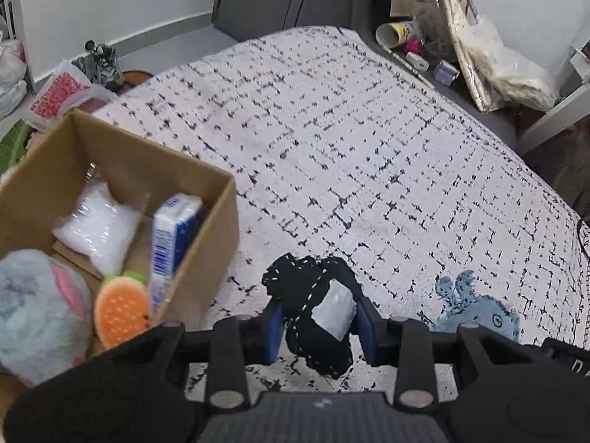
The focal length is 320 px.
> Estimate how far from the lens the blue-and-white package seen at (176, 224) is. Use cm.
It's roughly 16.3 cm from the lens.
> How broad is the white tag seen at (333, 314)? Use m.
0.015 m
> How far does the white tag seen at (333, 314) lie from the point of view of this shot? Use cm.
The depth is 13.2 cm.
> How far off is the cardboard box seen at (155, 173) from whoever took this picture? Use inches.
About 7.9 in.
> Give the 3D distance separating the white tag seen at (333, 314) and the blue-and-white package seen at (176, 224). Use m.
I get 0.096 m.
